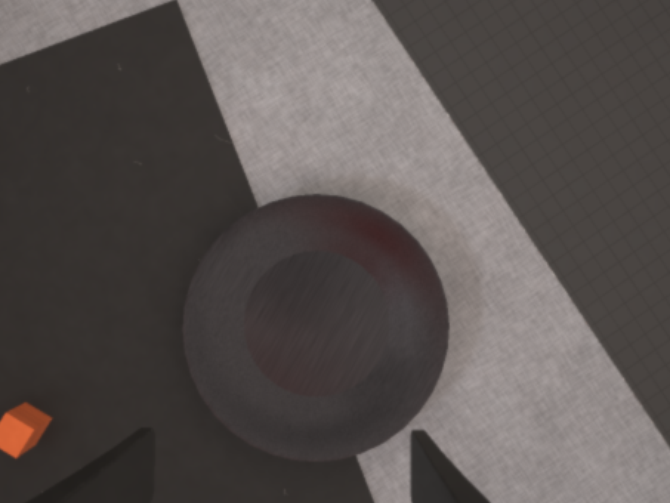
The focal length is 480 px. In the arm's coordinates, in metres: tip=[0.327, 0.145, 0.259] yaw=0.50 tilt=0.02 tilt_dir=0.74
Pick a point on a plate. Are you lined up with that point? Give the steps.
Plate: at (315, 327)
Spot straight below the gripper: (305, 312)
Gap right in the picture: about 0.009 m
Gap up in the picture: about -0.013 m
Picture right, in the arm's axes = (cos(yaw), sin(yaw)) = (cos(0.50), sin(0.50)) = (0.878, 0.479)
Picture up, in the arm's axes = (-sin(yaw), cos(yaw)) = (-0.479, 0.878)
Move = gap right * picture right + gap up * picture up = 0.009 * (0.878, 0.479) + (-0.013) * (-0.479, 0.878) = (0.014, -0.007) m
Goal = tip + move = (0.327, 0.145) + (0.014, -0.007) = (0.341, 0.138) m
Length of the move = sqrt(0.014^2 + (-0.007)^2) = 0.016 m
Lined up (within 0.02 m)? 0.016 < 0.02, so yes
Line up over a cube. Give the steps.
Cube: at (19, 429)
Spot straight below the gripper: (305, 312)
Gap right in the picture: about -0.224 m
Gap up in the picture: about -0.092 m
Picture right, in the arm's axes = (cos(yaw), sin(yaw)) = (cos(0.50), sin(0.50)) = (0.878, 0.479)
Picture up, in the arm's axes = (-sin(yaw), cos(yaw)) = (-0.479, 0.878)
Move = gap right * picture right + gap up * picture up = -0.224 * (0.878, 0.479) + (-0.092) * (-0.479, 0.878) = (-0.153, -0.188) m
Goal = tip + move = (0.327, 0.145) + (-0.153, -0.188) = (0.174, -0.043) m
Length of the move = sqrt((-0.153)^2 + (-0.188)^2) = 0.242 m
Lined up before the move (within 0.02 m)? 0.242 >= 0.02, so no
